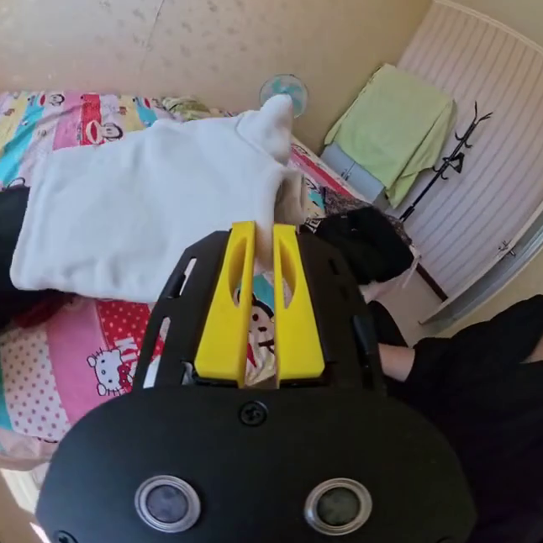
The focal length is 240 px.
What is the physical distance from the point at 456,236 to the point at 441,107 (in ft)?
4.861

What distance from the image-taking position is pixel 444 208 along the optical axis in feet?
7.605

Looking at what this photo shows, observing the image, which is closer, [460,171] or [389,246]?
[389,246]

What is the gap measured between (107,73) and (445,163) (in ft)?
10.377

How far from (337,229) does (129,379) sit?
0.878 meters

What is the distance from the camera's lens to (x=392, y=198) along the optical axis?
2410mm

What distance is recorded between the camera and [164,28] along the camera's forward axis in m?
0.870

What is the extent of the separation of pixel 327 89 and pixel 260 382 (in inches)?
102.67

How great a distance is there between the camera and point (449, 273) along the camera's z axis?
2.527 meters

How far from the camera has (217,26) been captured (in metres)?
1.014

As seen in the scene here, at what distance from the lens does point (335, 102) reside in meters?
2.142

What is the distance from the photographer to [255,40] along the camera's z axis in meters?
1.222

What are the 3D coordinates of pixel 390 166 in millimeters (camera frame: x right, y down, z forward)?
(1282, -1060, 2170)

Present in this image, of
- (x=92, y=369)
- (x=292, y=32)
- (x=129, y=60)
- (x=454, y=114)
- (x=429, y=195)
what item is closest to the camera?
(x=92, y=369)

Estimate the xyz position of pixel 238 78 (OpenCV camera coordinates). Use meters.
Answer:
(-0.256, -1.496, 1.446)

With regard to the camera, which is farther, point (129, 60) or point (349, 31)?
point (349, 31)

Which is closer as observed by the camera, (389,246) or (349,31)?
(389,246)

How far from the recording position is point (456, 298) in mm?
1961

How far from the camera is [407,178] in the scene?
2.242 metres

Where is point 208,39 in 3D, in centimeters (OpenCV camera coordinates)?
(-43.4, -155.9, 107.4)

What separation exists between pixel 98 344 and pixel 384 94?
122.23 inches

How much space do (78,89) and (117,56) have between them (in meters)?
0.337

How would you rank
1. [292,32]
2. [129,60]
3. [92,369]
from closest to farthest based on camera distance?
[92,369] < [129,60] < [292,32]
